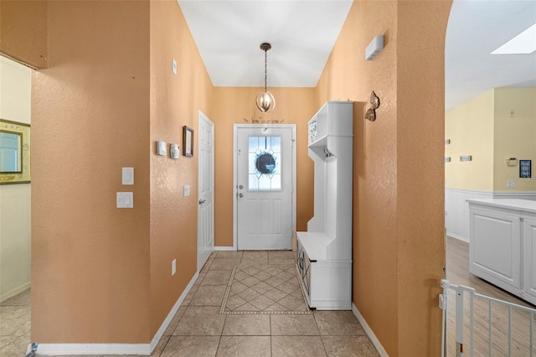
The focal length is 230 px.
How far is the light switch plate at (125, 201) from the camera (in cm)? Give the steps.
Edges: (116, 200), (133, 200)
Physical size ~ 12.4 cm
Apparent size = 133 - 116 = 17 px
Depth = focal length * physical size / apparent size = 230 * 12.4 / 17 = 167.8 cm
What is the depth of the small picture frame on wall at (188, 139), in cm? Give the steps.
Edges: (188, 126), (188, 157)
Physical size ~ 33.1 cm
Apparent size = 157 - 126 = 31 px
Depth = focal length * physical size / apparent size = 230 * 33.1 / 31 = 245.6 cm
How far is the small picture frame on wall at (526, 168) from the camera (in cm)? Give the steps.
Edges: (525, 159), (525, 178)
Physical size ~ 33.2 cm
Apparent size = 178 - 159 = 19 px
Depth = focal length * physical size / apparent size = 230 * 33.2 / 19 = 401.9 cm
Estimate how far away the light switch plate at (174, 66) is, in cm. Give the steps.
Edges: (174, 59), (174, 74)
Physical size ~ 14.4 cm
Apparent size = 74 - 59 = 15 px
Depth = focal length * physical size / apparent size = 230 * 14.4 / 15 = 220.8 cm
